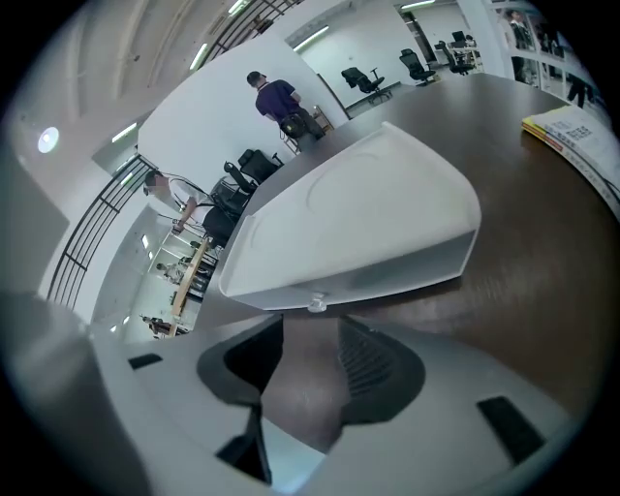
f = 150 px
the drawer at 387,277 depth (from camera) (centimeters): 8.9
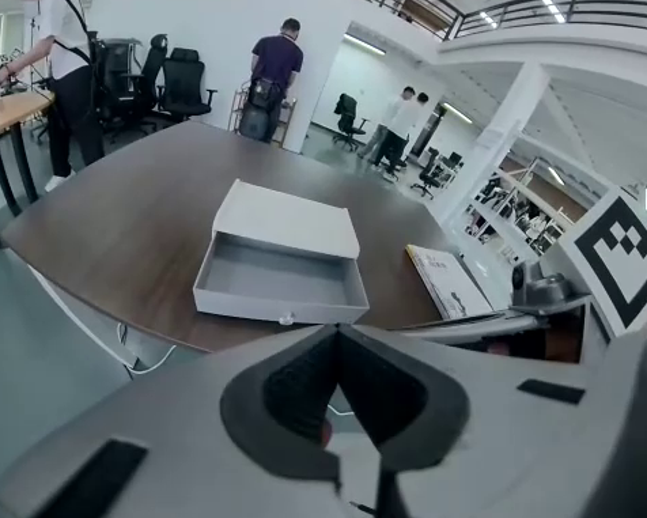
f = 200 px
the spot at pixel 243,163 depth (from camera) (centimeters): 59.5
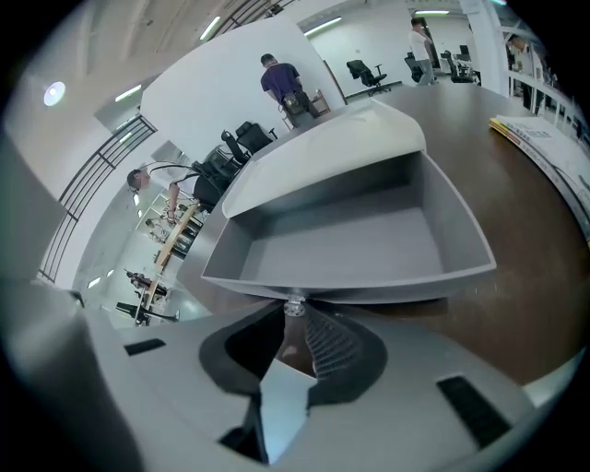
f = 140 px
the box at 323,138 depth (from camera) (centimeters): 14.8
